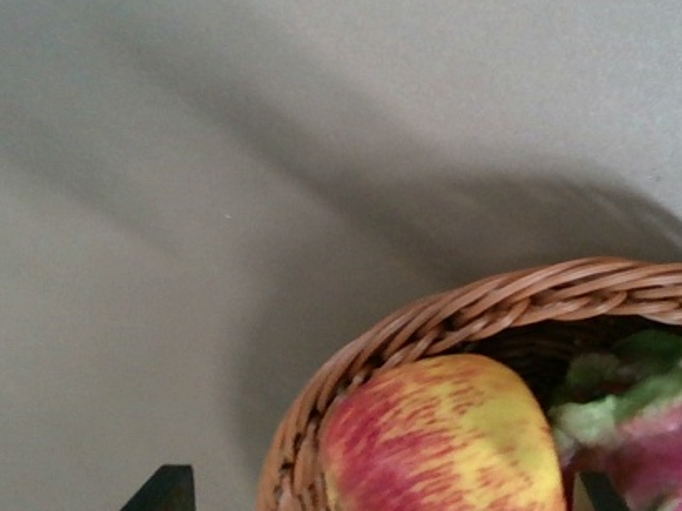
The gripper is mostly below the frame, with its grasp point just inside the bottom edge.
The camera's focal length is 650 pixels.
Q1. Is the wicker basket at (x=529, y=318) leftwards compared to the claw? Answer in JSON.
A1. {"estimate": false}

Q2. For alignment with the apple, is a rightward move of the end effector required? Answer in JSON.
A2. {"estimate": true}

